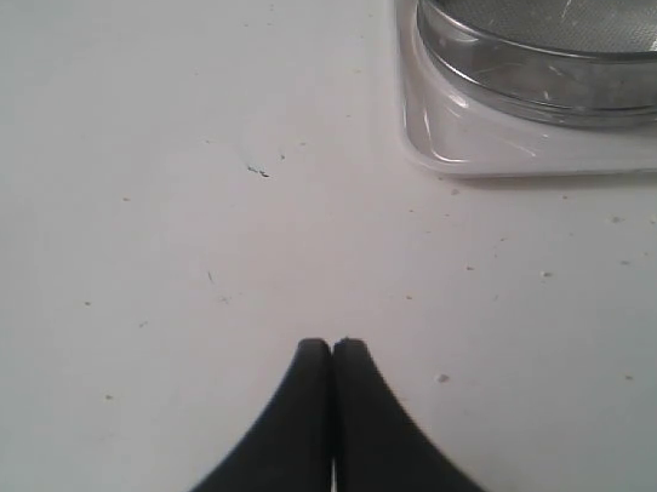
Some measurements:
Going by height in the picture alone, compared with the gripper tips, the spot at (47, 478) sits lower.
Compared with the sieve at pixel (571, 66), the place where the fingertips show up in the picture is lower.
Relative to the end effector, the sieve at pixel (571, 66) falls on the right.
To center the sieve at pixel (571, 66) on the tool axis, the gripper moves 11 cm right and 4 cm up.
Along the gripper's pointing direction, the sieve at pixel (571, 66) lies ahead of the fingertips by 19 cm.
